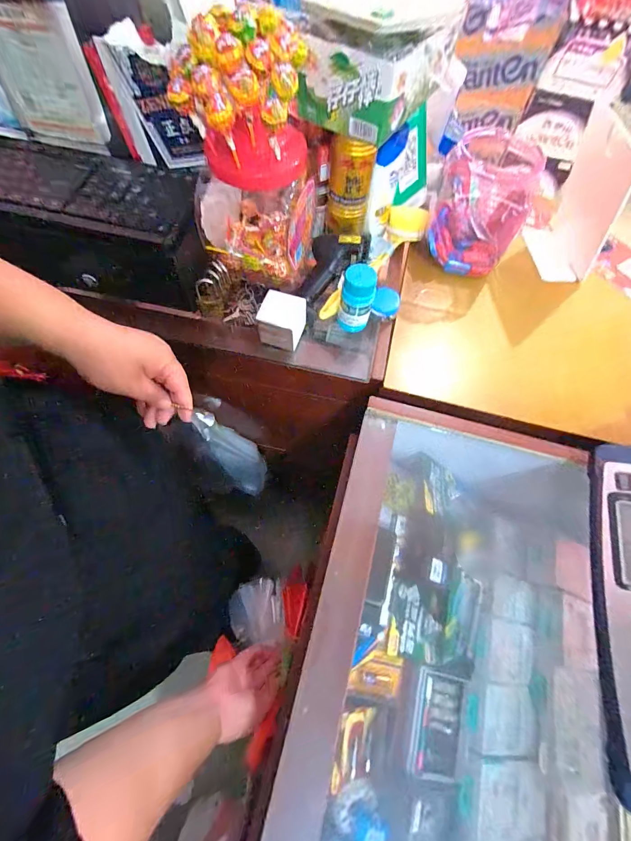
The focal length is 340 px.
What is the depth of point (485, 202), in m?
0.48
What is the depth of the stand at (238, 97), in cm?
37.0
